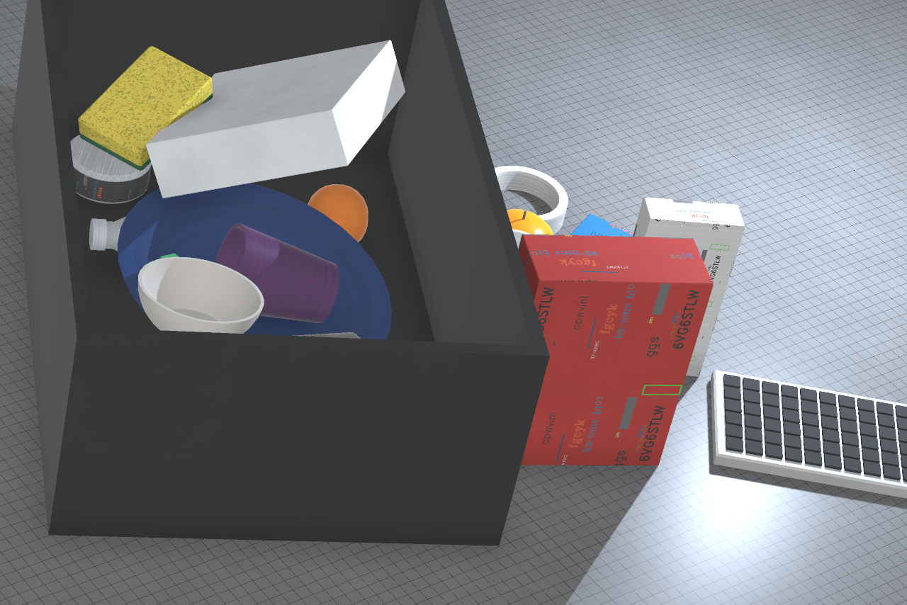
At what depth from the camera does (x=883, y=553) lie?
275.6cm

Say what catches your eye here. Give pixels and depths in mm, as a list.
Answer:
- sponge [143,105]: 2805 mm
- cup [282,274]: 2693 mm

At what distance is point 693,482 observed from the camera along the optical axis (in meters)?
2.784

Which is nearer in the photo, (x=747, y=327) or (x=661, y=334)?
(x=661, y=334)

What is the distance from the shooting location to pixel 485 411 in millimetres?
2560

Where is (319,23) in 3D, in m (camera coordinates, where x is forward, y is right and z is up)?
(2.990, -0.134, 0.278)

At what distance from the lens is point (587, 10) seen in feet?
11.197

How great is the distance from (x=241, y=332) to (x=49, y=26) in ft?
1.289

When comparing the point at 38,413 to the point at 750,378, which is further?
the point at 750,378

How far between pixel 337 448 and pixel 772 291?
66.1cm

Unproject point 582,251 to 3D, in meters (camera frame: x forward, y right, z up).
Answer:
(2.666, 0.115, 0.046)

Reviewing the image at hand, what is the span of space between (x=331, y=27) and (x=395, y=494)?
1.952 ft

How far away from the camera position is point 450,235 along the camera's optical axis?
2.833m

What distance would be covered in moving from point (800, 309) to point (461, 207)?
1.404ft

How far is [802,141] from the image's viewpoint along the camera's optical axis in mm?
3281

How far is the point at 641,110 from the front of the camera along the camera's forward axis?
3.269 metres

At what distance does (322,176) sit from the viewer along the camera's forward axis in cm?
305.3

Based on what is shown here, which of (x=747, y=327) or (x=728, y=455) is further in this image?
(x=747, y=327)
